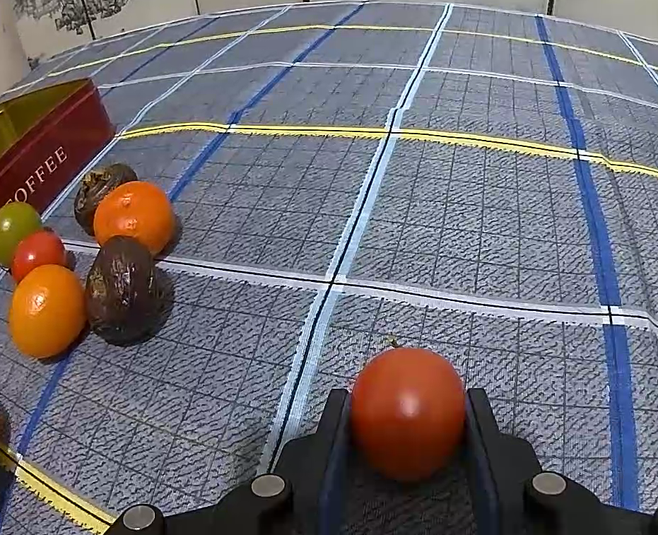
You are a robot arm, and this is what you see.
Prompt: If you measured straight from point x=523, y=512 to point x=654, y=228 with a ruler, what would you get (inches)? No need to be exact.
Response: The distance is about 6 in.

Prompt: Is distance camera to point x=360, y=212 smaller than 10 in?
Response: Yes.

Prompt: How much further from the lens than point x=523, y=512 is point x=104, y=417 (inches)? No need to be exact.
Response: 3 in farther.

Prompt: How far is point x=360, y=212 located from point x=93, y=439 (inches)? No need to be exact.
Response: Around 6 in.

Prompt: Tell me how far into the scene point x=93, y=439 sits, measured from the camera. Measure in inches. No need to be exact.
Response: Close to 5 in.

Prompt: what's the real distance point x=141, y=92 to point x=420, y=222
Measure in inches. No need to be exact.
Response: ~12 in

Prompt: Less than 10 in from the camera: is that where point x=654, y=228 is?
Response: Yes.

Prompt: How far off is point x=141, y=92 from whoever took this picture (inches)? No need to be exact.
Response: Around 14 in.

